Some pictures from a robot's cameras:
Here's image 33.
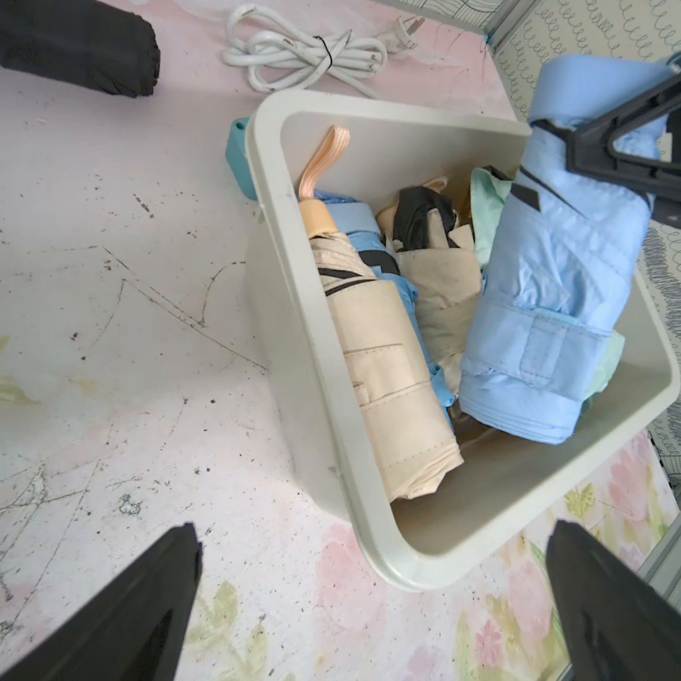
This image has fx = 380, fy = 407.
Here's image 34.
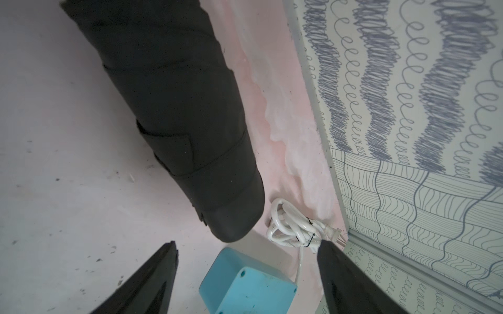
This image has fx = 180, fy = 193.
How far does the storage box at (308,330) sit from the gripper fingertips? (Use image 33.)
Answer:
It measures 7.9 cm.
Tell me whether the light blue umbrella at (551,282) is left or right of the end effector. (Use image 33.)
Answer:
My answer: right.
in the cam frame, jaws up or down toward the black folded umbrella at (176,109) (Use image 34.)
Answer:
Up in the wrist-cam view.
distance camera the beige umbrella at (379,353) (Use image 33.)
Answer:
I'd say 18.6 cm.
